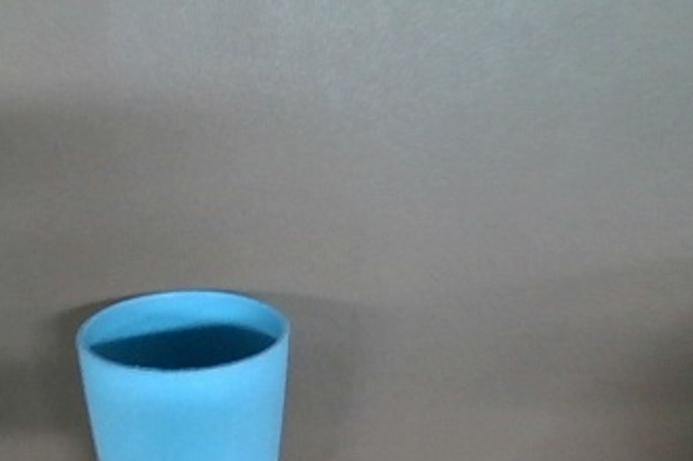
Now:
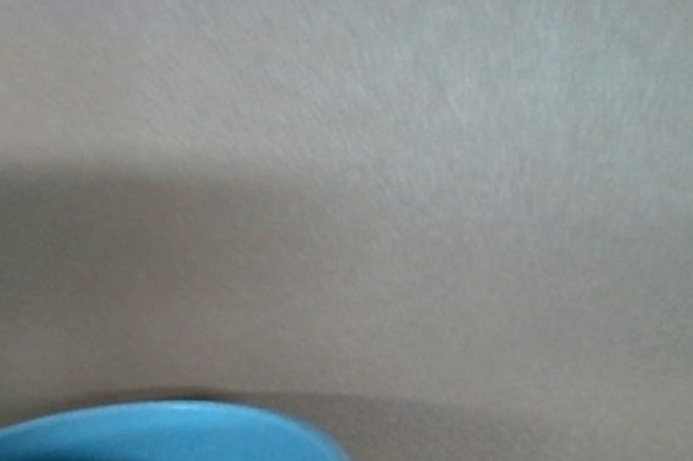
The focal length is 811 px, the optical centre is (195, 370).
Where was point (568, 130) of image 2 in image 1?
[347, 128]
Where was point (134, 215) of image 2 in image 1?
[135, 192]
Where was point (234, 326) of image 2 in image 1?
[192, 243]
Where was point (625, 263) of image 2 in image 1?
[385, 191]
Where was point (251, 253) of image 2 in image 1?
[196, 205]
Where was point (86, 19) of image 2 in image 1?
[101, 98]
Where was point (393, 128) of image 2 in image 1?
[260, 136]
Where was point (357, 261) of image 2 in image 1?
[250, 204]
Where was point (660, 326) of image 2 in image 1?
[407, 221]
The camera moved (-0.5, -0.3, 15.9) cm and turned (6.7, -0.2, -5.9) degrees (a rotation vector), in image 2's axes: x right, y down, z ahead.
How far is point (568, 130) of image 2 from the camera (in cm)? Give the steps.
Match in image 1: (347, 128)
Lens distortion: small
Corrected for the turn = (347, 128) rotated by (-6.7, 0.2, 5.9) degrees = (365, 244)
Parallax in x = 365 - 568 = -203 px
Pixels from centre = 365 - 195 = 170 px
Depth = (focal length × move right - pixels from centre × move ahead) / parallax = (811 × (-0.5) - 170 × 15.9) / (-203) = (-405.5 - 2703) / (-203) = -3108.5 / (-203) = 15.3 cm
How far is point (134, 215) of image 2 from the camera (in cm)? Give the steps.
Match in image 1: (135, 192)
Lens distortion: small
Corrected for the turn = (135, 192) rotated by (-6.7, 0.2, 5.9) degrees = (152, 284)
Parallax in y = 284 - 215 = 69 px
Pixels from centre = 284 - 370 = -86 px
Depth = (focal length × move down - pixels from centre × move ahead) / parallax = (811 × (-0.3) - (-86) × 15.9) / 69 = (-243.3 - (-1367.4)) / 69 = 1124.1 / 69 = 16.3 cm
